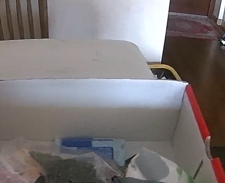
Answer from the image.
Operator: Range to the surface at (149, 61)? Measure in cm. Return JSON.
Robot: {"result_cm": 147.3}
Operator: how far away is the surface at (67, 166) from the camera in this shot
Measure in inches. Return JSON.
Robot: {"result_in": 5.0}
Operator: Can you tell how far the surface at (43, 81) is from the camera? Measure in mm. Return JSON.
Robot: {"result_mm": 311}
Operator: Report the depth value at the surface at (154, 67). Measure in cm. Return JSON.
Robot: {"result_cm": 143.9}
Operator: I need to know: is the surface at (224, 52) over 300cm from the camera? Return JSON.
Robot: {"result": false}
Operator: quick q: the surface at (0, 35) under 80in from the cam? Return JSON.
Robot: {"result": true}
